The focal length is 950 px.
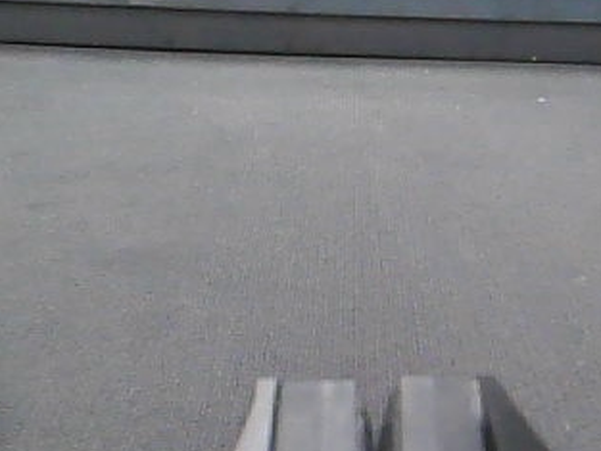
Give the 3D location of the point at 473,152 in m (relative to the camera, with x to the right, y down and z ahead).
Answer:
(0.122, -0.052, 0.660)

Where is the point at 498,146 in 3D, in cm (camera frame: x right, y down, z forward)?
(14.2, -5.7, 67.3)

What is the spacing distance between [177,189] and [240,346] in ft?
0.626

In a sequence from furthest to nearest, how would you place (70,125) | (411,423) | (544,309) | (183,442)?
(70,125) → (544,309) → (183,442) → (411,423)

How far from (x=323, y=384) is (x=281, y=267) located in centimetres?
39.5

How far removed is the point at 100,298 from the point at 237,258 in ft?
0.271

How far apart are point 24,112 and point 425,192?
0.336 meters

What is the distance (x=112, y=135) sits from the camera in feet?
2.275

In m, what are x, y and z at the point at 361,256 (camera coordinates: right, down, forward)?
(0.034, 0.017, 0.521)

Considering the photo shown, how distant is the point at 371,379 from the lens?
1.680 ft

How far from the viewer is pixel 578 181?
628 mm

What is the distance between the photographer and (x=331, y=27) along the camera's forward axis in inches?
37.32

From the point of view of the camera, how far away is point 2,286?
1.537 feet

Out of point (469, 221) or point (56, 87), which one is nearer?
point (469, 221)

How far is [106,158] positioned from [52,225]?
125 mm

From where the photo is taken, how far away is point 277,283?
19.13 inches

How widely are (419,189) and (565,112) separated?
0.222 m

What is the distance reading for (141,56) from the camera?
958 mm

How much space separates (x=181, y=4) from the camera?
1.033 m

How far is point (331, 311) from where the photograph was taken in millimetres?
465

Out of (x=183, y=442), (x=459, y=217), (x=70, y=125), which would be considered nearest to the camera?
(x=183, y=442)

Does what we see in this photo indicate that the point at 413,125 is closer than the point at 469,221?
No

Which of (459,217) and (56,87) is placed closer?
(459,217)
